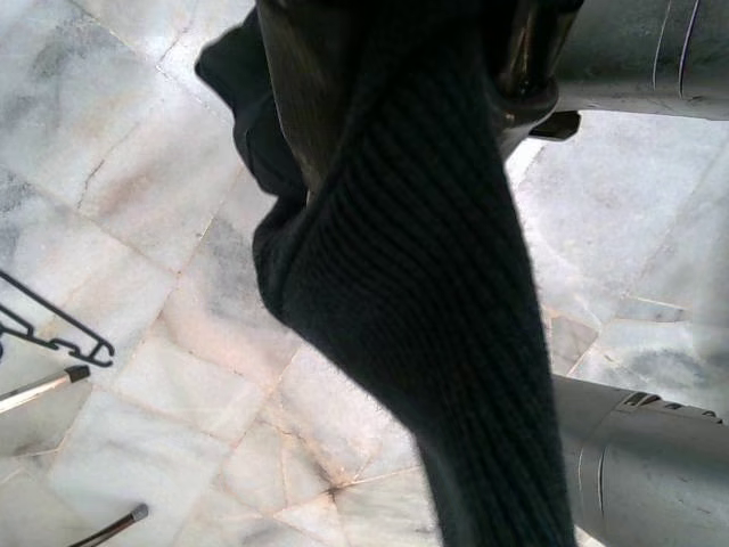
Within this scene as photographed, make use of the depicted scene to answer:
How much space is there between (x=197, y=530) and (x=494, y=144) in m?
1.062

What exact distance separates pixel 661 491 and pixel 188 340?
748 mm

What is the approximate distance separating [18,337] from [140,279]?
249mm

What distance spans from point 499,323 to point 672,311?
3.088 ft

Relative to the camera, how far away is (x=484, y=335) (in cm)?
7.5

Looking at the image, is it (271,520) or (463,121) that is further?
(271,520)

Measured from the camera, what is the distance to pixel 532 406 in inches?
2.84

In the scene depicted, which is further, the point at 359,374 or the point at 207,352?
the point at 207,352

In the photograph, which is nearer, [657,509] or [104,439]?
[657,509]

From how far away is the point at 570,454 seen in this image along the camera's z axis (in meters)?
0.275

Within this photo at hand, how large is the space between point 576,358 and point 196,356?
708 millimetres

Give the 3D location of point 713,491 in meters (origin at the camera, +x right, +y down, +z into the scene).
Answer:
(0.161, 0.097, 0.205)

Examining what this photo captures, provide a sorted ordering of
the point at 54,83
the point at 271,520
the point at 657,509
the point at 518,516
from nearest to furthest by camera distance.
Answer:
the point at 518,516 → the point at 657,509 → the point at 54,83 → the point at 271,520

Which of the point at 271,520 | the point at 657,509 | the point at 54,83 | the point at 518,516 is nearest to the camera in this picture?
the point at 518,516

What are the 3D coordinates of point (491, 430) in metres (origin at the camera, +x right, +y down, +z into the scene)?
(0.021, 0.024, 0.073)

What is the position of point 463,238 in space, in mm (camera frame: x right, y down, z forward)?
(17, -7, 75)

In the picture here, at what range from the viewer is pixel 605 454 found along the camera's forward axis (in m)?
0.255

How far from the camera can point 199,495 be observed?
89.8 cm

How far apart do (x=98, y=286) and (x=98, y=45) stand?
15.18 inches

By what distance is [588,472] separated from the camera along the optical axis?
261 millimetres

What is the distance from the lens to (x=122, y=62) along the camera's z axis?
69.0 cm

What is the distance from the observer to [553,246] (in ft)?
2.588

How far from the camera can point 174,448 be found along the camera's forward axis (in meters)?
0.868
